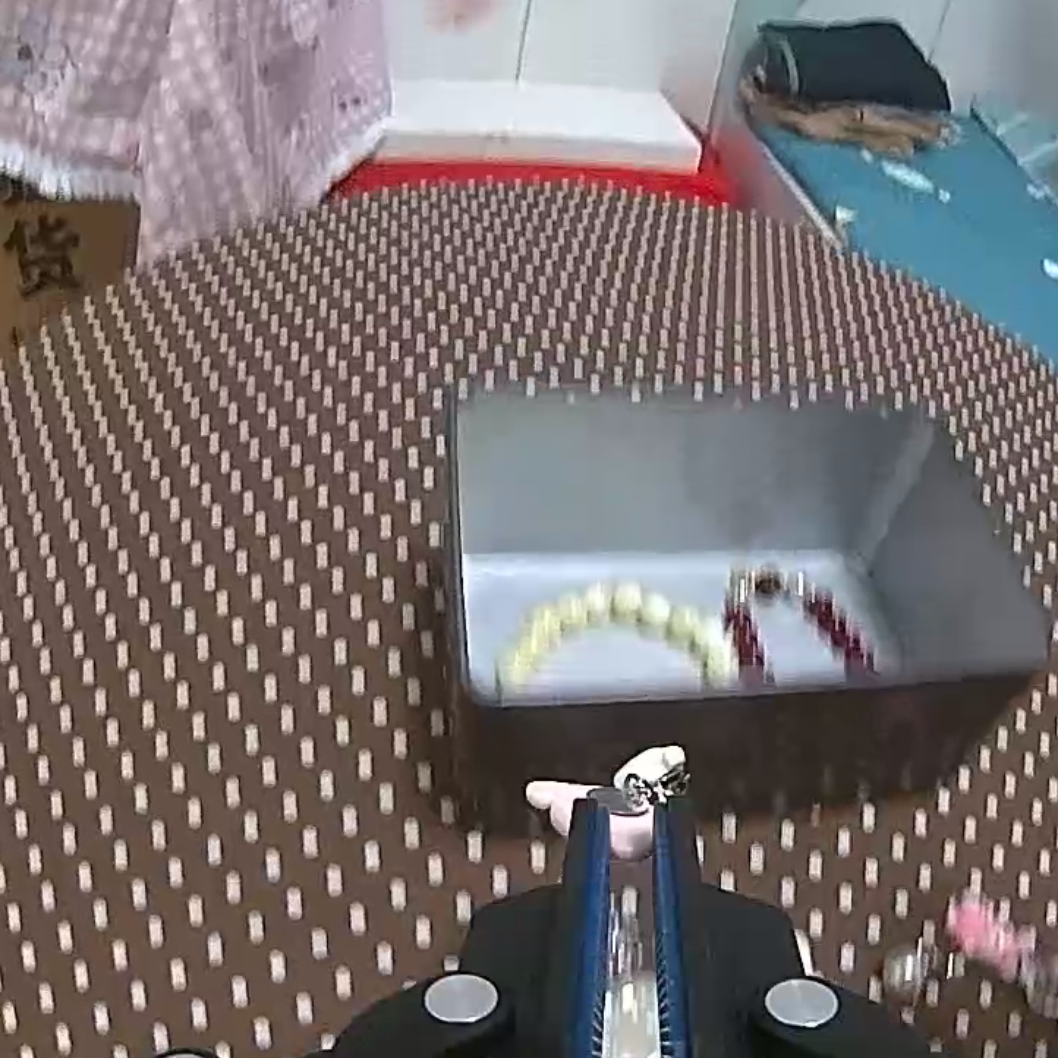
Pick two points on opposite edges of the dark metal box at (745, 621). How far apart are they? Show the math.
Actual size ≈ 11.2 cm
Edge pixels: (730, 400), (759, 805)
Size in pixels = √((759 − 730)² + (805 − 400)²) = 406 px
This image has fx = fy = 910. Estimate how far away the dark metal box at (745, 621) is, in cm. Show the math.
Depth = focal length × actual size ÷ size in pixels = 910 × 11.2 ÷ 406 = 25.1 cm
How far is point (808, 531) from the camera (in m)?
0.297
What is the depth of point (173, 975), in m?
0.187
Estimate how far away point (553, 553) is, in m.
0.285
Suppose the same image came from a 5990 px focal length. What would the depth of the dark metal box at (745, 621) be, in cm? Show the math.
Depth = focal length × actual size ÷ size in pixels = 5990 × 11.2 ÷ 406 = 165.2 cm
